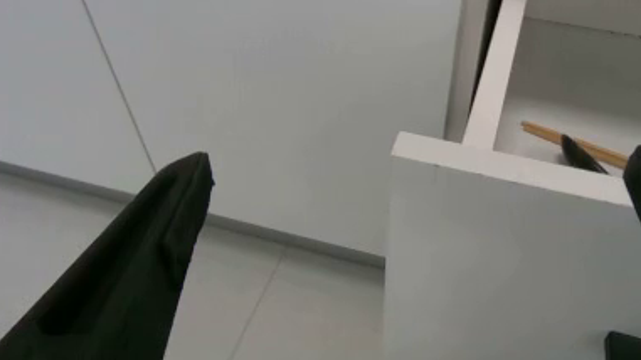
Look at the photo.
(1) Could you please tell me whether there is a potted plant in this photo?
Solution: No, there is no potted plant in view.
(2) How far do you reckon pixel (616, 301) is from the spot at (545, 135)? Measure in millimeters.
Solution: 252 mm
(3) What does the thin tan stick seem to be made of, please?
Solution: It seems to be made of wood or bamboo.
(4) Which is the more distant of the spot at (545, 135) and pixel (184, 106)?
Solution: pixel (184, 106)
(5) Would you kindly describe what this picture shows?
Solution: The picture shows a white open drawer with a thin tan stick-like item inside, beside pale cabinet panels and a light floor, with dark gripper parts at the edges of the view.
